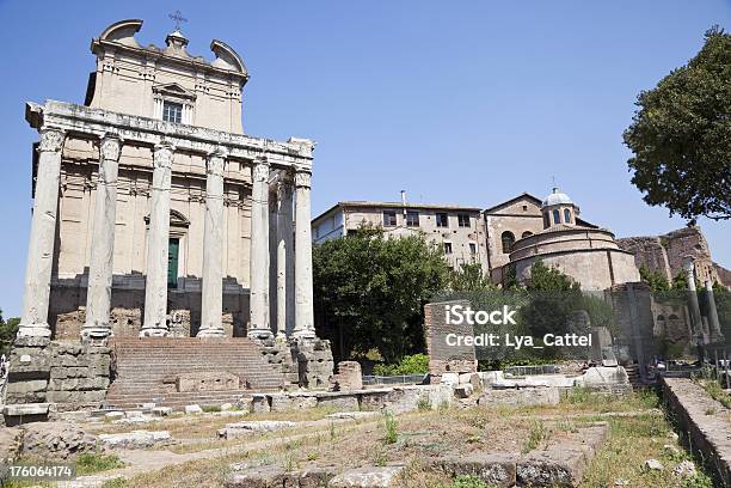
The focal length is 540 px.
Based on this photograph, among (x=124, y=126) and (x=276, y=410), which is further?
(x=124, y=126)

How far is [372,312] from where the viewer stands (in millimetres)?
31969

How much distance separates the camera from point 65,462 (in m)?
8.95

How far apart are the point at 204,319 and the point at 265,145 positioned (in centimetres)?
950

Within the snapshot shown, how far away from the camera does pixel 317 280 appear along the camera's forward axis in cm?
3416

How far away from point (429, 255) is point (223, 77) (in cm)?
1687

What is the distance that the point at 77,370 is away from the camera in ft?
65.3

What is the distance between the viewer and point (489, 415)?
1026 cm

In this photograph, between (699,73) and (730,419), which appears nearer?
(730,419)

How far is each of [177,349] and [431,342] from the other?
10.6 m

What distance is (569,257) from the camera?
44500 mm

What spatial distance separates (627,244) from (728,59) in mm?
43321

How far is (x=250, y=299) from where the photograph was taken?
2861 cm

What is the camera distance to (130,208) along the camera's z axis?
29.1m

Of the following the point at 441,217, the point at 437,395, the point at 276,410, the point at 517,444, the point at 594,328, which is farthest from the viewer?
the point at 441,217

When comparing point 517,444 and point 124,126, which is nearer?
point 517,444

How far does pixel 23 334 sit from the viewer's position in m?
21.0

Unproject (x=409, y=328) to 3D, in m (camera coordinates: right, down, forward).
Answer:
(2.73, 5.27, 33.72)

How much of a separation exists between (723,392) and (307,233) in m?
19.9

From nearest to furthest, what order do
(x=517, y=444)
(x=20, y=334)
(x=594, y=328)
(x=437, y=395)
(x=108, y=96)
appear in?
(x=517, y=444) → (x=437, y=395) → (x=20, y=334) → (x=594, y=328) → (x=108, y=96)

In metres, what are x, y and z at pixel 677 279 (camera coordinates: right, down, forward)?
(28.00, 3.16, 48.31)

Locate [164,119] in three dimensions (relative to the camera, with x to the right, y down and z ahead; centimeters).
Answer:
(-1163, -721, 3114)

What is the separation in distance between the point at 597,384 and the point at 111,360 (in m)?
17.2
